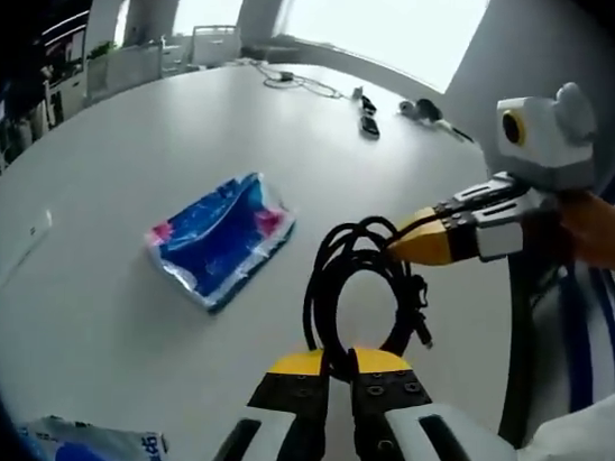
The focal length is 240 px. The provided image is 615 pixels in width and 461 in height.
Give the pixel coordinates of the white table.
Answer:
(107, 163)

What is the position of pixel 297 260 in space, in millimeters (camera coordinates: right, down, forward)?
(-9, 29, 230)

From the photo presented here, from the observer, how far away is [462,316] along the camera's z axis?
0.219 metres

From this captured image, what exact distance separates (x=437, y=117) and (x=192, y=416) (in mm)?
1150

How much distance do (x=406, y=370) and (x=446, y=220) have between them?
0.356ft

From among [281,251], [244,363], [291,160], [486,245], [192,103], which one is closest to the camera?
[486,245]

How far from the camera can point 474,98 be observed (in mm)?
1227

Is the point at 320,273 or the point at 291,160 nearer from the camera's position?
the point at 320,273

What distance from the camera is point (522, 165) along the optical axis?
11.6cm

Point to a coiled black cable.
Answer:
(326, 292)

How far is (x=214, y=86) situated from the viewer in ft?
1.924

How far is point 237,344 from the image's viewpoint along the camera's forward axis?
0.533ft

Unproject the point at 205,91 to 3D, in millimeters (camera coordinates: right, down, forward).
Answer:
(-296, -396, 549)

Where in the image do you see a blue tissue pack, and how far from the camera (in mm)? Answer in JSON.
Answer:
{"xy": [217, 239], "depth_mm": 203}

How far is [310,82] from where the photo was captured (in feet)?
2.693

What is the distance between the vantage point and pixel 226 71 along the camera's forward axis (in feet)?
2.541

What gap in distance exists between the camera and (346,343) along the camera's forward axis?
0.179 m

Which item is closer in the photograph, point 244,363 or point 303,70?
point 244,363

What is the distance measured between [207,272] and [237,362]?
3.18 inches

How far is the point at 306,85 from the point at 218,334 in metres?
0.852
